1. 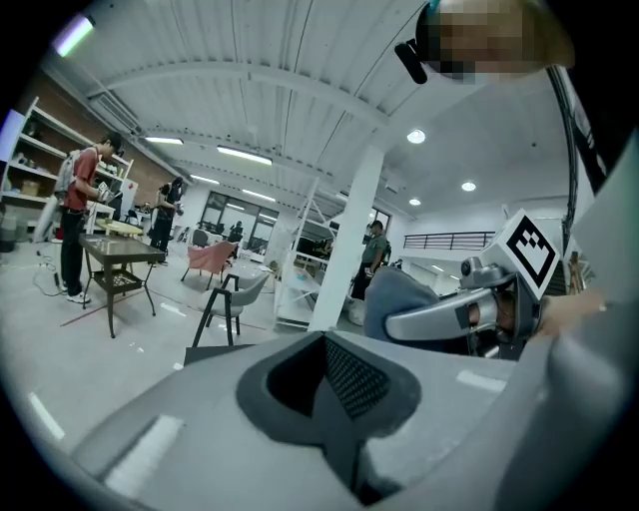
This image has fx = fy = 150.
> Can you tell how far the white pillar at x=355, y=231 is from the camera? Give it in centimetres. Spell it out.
One hundred seventy-one centimetres
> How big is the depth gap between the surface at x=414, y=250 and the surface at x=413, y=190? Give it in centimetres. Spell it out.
One hundred nine centimetres
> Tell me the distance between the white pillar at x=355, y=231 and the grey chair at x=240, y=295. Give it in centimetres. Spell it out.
One hundred thirty-four centimetres
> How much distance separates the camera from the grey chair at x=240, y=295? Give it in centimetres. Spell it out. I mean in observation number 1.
Ninety-seven centimetres
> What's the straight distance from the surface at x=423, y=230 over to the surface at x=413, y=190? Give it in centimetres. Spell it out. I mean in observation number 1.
Two hundred seventeen centimetres
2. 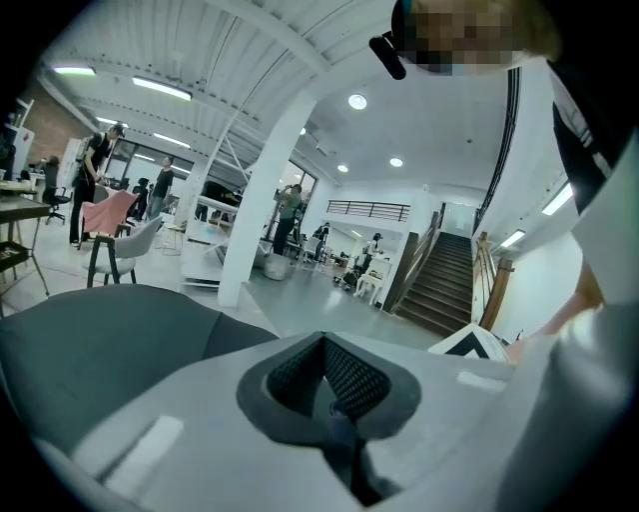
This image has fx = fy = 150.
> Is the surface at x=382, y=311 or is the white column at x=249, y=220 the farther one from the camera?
The surface at x=382, y=311
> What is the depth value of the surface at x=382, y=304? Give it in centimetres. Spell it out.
Two hundred twenty centimetres
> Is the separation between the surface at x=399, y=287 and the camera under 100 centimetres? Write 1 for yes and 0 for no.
0
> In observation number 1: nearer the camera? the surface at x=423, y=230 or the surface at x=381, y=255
The surface at x=381, y=255
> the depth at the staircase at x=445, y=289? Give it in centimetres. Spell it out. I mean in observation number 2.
Two hundred forty-one centimetres
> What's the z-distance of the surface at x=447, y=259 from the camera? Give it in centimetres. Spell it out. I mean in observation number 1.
Five hundred thirty-eight centimetres
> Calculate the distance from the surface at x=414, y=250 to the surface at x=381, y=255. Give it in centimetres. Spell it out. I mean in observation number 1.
Six hundred six centimetres
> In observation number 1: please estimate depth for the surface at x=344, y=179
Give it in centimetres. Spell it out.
Three hundred five centimetres
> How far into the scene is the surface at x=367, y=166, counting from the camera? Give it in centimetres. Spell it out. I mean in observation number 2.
Six hundred thirty-five centimetres
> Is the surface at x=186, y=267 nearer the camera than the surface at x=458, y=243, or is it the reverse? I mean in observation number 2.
The surface at x=186, y=267
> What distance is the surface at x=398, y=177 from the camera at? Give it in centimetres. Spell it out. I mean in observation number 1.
Five hundred fifty-three centimetres
